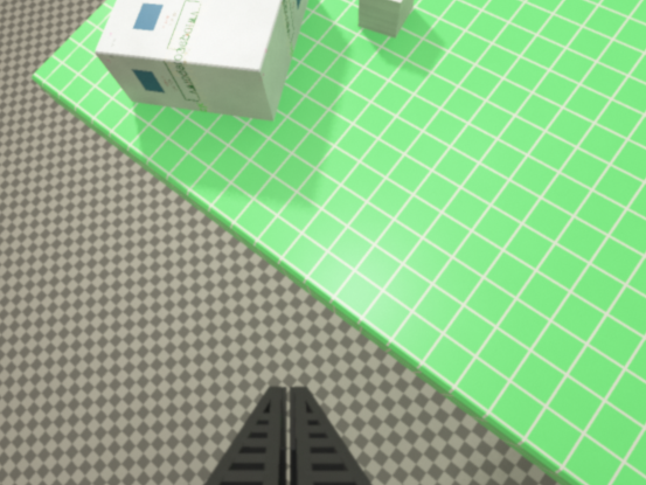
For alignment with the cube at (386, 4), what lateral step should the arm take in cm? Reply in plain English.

The off-center distance of the cube at (386, 4) from the gripper centerline is 5.3 centimeters right.

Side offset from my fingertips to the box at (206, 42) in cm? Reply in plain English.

The side-to-side move that centers the gripper on the box at (206, 42) is 4.1 centimeters left.

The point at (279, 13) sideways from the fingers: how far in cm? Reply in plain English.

The lateral move that lines the hand up with the point at (279, 13) is 0.5 centimeters left.

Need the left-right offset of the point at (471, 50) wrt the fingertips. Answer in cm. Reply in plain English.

The lateral shift required before the jaws line up with the point at (471, 50) is 10.3 centimeters right.

